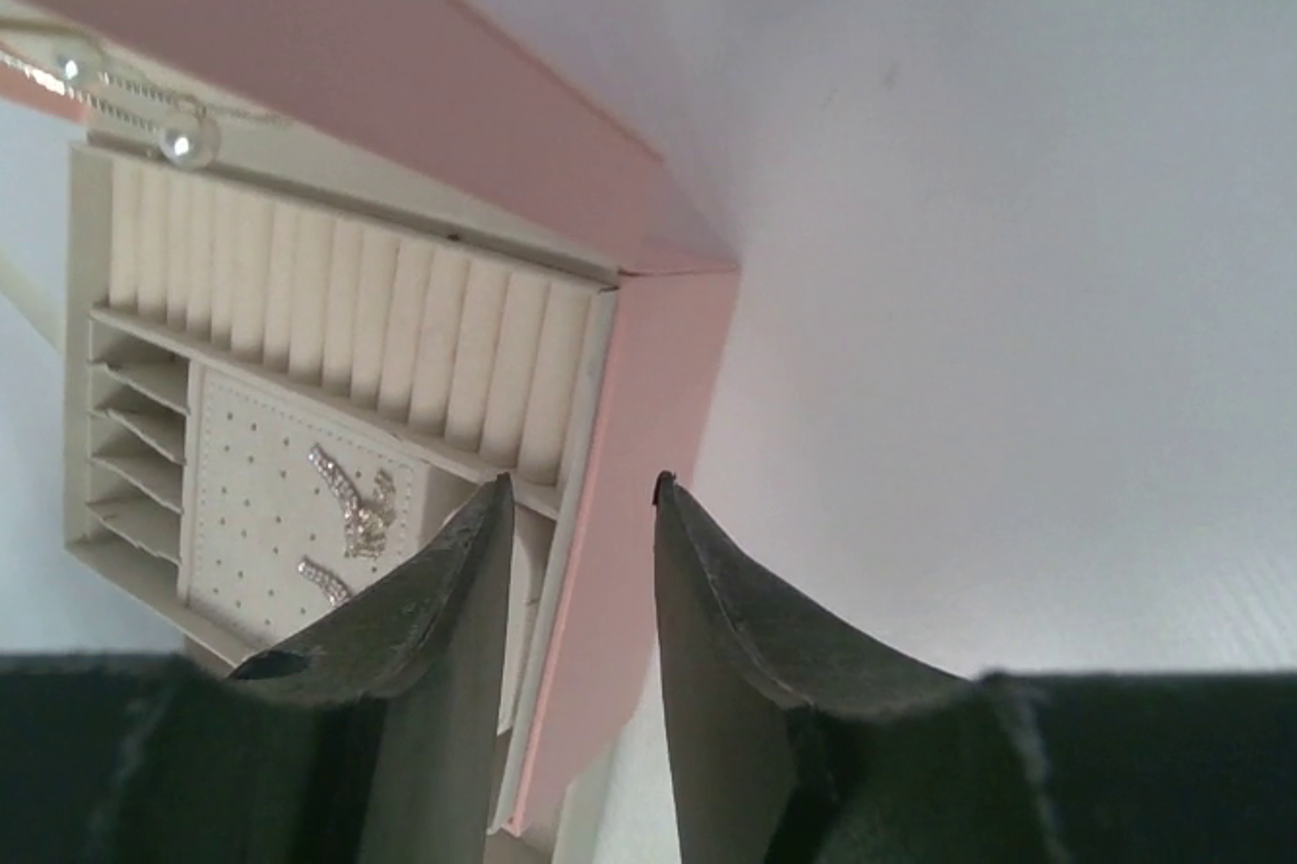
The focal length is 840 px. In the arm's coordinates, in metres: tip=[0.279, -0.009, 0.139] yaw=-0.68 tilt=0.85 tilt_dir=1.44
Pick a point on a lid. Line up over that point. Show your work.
Lid: at (381, 101)
Spot straight below the gripper: (801, 379)
Gap right in the picture ≈ -0.014 m
Gap up in the picture ≈ 0.063 m
Picture right, in the arm's axes = (cos(yaw), sin(yaw)) = (cos(-0.68), sin(-0.68)) = (0.778, -0.629)
Picture up, in the arm's axes = (-sin(yaw), cos(yaw)) = (0.629, 0.778)
Move = gap right × picture right + gap up × picture up = -0.014 × (0.778, -0.629) + 0.063 × (0.629, 0.778) = (0.029, 0.058) m
Goal = tip + move = (0.279, -0.009) + (0.029, 0.058) = (0.308, 0.049) m
Distance to move = √(0.029² + 0.058²) = 0.065 m
Lined up before the move (within 0.02 m)? 0.065 ≥ 0.02, so no
